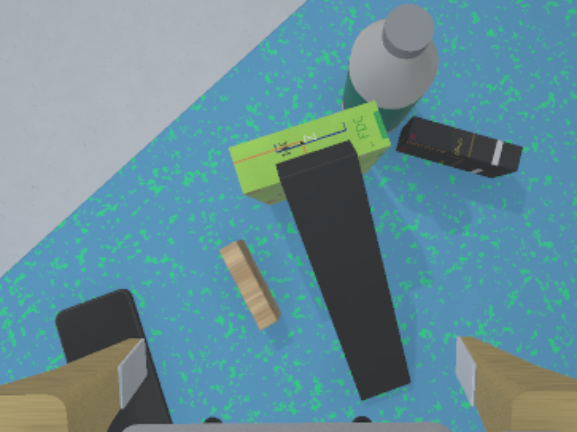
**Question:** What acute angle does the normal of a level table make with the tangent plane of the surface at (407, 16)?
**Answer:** 90 deg

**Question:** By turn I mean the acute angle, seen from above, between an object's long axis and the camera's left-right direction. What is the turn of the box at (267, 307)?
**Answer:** 62 deg

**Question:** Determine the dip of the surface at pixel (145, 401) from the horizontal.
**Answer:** 0 deg

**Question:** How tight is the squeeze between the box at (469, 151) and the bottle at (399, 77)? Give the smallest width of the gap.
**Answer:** 0.005 metres

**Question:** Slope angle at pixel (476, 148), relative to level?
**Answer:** 1 deg

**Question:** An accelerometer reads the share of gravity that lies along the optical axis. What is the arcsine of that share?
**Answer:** 86 deg

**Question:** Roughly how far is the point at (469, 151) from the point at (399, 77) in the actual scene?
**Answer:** 0.120 metres

